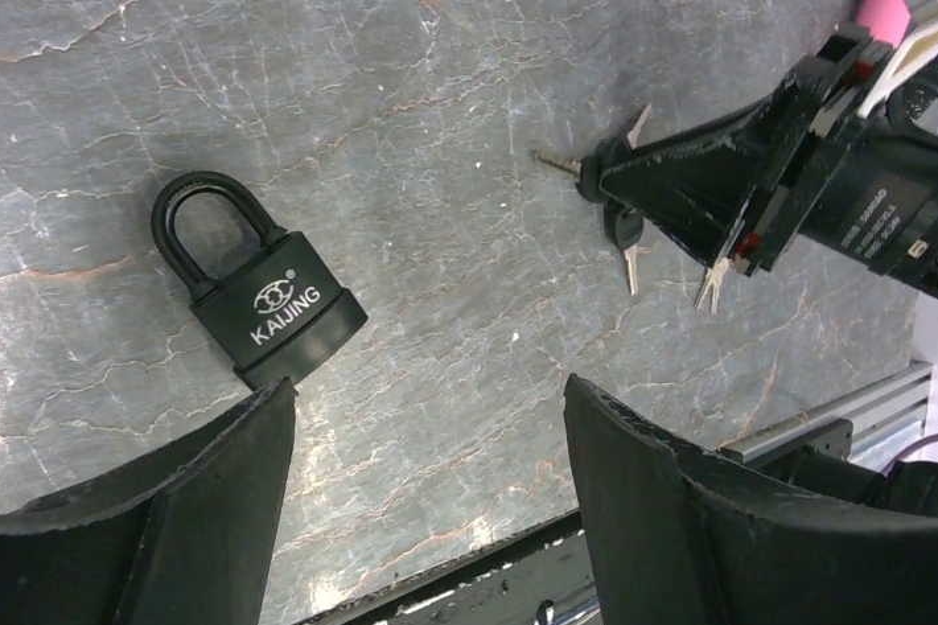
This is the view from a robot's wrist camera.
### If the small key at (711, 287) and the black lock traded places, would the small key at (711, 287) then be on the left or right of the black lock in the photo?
Left.

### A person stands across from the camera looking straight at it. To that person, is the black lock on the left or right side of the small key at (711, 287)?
Right.

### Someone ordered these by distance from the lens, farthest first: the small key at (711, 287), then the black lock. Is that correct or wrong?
Correct.

